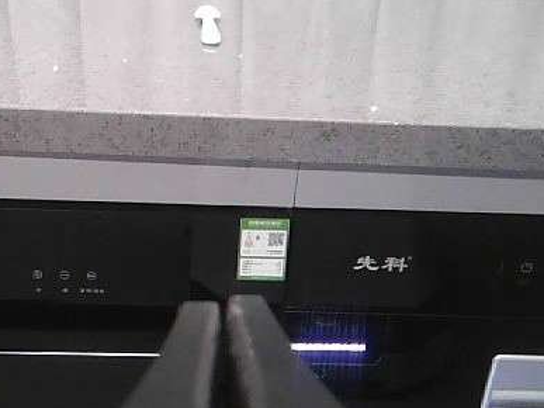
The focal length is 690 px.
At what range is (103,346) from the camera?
655 mm

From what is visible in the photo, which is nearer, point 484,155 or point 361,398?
point 484,155

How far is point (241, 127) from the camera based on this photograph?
22.78 inches

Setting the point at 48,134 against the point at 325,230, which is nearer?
the point at 48,134

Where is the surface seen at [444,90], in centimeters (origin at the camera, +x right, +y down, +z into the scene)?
(16.3, -10.8, 68.1)

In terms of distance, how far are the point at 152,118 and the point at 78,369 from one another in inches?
10.35

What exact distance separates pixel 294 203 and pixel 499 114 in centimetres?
19.1

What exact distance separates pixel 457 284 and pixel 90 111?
374 millimetres

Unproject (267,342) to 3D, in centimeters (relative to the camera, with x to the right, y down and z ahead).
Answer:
(-0.1, 2.0, 10.4)

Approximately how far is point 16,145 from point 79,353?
204mm

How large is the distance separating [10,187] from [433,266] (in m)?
0.388

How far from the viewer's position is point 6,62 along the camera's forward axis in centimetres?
66.3

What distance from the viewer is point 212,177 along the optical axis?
1.988 feet

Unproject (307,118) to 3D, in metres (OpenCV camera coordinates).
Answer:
(0.029, -0.070, 0.583)

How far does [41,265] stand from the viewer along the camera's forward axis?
633 mm

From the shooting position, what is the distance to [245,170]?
60.3 centimetres

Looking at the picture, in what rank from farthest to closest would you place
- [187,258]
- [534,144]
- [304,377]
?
[187,258], [534,144], [304,377]

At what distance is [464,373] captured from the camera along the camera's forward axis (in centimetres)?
73.5

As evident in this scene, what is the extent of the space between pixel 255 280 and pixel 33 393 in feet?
0.809

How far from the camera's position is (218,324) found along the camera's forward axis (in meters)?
0.110

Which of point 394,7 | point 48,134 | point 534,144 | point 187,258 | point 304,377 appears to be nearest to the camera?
point 304,377

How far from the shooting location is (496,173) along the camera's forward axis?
0.623m

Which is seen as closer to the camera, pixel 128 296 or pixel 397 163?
pixel 397 163
